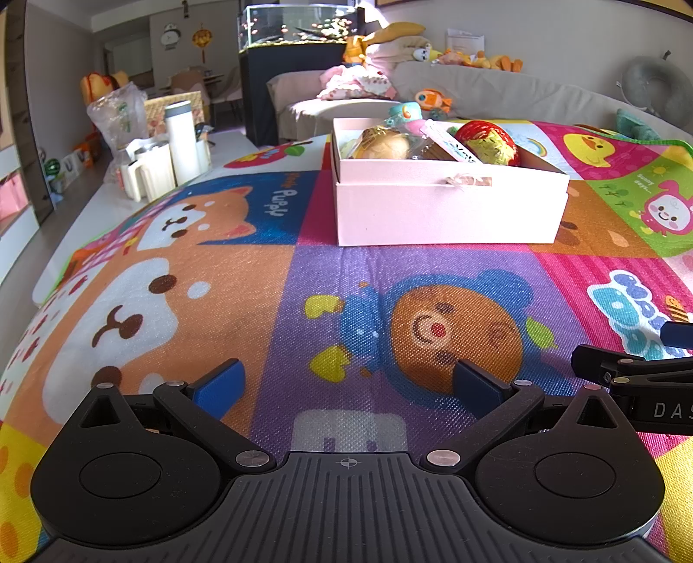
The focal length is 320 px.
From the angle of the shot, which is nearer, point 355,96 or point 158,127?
point 158,127

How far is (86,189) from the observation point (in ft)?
7.01

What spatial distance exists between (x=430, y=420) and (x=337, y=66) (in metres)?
2.39

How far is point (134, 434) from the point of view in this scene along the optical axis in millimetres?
61

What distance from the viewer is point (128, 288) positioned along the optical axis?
201mm

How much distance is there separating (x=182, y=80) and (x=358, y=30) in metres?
1.98

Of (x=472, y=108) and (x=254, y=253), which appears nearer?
(x=254, y=253)

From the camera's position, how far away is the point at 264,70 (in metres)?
1.79

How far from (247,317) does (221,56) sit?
16.734 feet

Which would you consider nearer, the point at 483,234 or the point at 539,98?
the point at 483,234

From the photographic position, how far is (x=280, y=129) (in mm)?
1906

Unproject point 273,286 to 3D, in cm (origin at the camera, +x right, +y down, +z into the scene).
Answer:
(-4.8, -0.1, 20.4)

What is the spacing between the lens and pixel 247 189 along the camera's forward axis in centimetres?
33.8

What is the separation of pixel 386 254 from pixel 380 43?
208.9 cm

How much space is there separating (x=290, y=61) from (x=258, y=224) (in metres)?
2.17

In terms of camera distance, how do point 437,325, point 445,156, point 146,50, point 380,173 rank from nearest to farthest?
point 437,325, point 380,173, point 445,156, point 146,50

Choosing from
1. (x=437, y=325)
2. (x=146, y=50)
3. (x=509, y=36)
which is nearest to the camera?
(x=437, y=325)

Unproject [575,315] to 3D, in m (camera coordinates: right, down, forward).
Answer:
(0.152, 0.019, 0.179)

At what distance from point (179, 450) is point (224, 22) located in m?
5.47

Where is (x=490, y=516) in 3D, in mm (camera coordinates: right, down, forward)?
(25, 41, 43)

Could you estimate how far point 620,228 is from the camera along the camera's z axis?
282 mm

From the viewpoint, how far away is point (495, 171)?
208 millimetres

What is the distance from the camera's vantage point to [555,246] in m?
0.25
